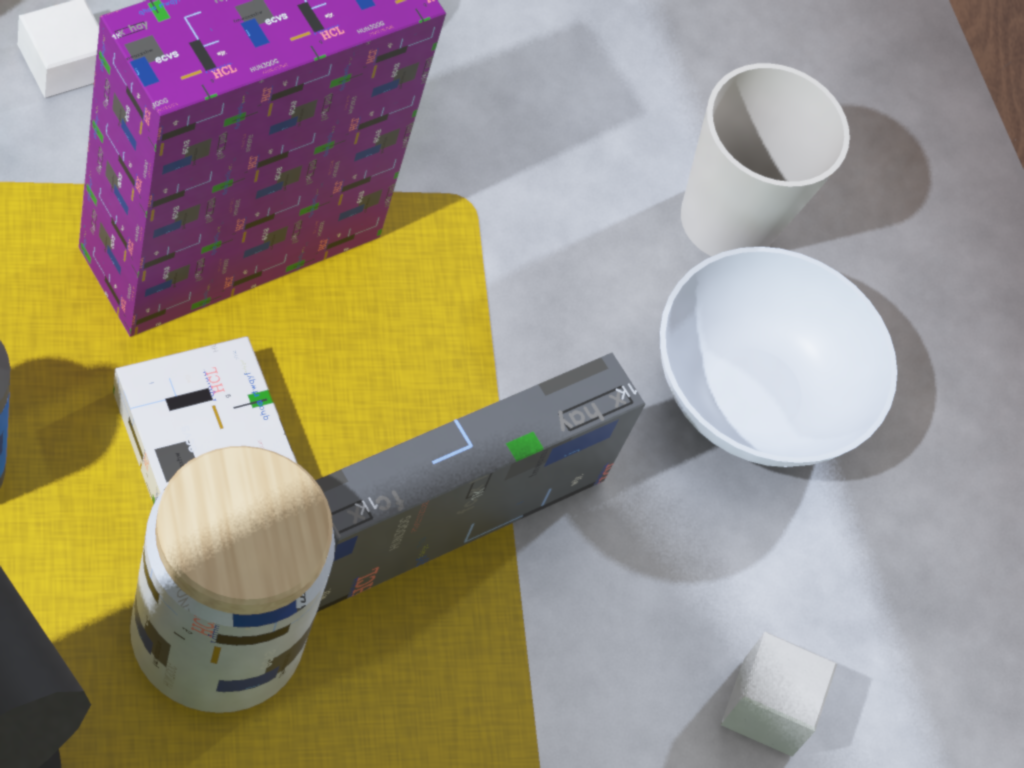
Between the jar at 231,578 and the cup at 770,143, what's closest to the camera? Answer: jar
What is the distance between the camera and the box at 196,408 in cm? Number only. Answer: 124.8
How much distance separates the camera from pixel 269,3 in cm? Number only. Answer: 115.3
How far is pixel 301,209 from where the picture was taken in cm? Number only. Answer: 127.0
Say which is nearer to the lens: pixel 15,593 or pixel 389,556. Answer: pixel 15,593
